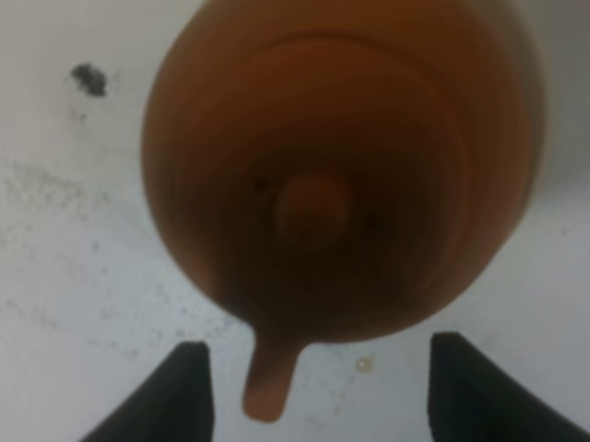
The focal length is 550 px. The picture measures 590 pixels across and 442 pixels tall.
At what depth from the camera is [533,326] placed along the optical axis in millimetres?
174

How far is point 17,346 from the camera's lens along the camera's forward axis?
0.21 meters

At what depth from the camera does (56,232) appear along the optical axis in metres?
0.19

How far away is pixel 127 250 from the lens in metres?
0.19

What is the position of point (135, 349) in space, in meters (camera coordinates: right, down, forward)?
(-0.058, 0.046, 0.204)

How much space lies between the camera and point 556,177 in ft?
0.52

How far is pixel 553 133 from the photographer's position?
0.15m

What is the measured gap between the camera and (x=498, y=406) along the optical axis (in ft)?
0.28

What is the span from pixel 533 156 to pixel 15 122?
0.16 meters

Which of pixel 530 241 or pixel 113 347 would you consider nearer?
pixel 530 241

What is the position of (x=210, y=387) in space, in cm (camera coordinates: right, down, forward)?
(-1.7, 3.4, 11.7)

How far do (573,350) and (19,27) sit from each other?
0.20 m

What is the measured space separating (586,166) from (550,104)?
0.02 meters

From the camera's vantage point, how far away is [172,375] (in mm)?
99

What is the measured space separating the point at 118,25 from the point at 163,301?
0.09m

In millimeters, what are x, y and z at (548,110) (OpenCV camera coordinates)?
(70, -31, 154)

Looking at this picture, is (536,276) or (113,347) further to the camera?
(113,347)

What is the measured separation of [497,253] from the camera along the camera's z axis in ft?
0.56

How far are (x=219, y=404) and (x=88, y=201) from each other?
8.7 cm

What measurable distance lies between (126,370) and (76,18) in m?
0.12
